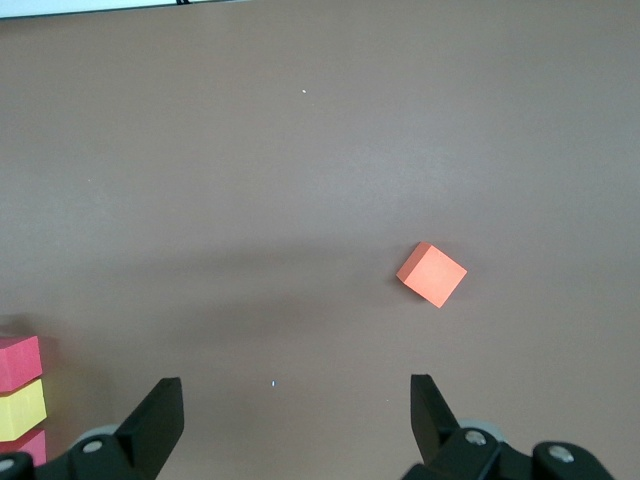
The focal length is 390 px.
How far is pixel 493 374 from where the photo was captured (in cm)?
57.3

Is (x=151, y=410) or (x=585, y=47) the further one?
(x=585, y=47)

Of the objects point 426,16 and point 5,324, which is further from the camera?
point 5,324

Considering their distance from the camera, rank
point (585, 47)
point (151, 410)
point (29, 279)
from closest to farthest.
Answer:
point (151, 410) < point (585, 47) < point (29, 279)

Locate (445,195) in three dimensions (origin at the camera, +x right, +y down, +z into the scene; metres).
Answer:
(0.176, -0.066, 0.554)

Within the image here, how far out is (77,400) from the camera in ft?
1.93

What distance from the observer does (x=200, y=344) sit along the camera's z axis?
578 millimetres

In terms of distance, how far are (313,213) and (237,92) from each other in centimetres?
20.3

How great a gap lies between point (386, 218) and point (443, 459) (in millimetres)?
476

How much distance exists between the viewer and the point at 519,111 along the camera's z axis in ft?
1.78

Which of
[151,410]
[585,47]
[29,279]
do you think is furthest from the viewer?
[29,279]

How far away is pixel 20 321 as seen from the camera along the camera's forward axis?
58.0 centimetres

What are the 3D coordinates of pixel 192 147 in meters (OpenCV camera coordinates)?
(-0.187, -0.136, 0.556)

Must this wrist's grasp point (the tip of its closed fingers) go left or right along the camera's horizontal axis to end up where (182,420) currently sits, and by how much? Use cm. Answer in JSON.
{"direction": "left", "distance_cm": 4.5}

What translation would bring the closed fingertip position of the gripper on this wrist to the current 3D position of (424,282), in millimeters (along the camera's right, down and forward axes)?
(144, -6, 340)

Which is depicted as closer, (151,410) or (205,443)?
(151,410)

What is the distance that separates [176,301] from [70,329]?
17.0 cm

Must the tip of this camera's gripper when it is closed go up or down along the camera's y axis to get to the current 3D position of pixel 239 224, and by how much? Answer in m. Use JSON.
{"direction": "up", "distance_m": 0.085}

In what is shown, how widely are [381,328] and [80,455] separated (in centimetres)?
50.1

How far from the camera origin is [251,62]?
545 mm

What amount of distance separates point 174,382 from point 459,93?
538mm

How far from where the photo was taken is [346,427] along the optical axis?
1.916 ft

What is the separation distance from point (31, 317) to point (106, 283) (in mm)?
129

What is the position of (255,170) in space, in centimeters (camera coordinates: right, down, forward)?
(-9.6, -10.2, 55.6)

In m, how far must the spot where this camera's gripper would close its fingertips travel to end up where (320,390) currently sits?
0.45

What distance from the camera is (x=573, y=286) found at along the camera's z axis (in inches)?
22.06

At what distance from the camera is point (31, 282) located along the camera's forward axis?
0.58 metres
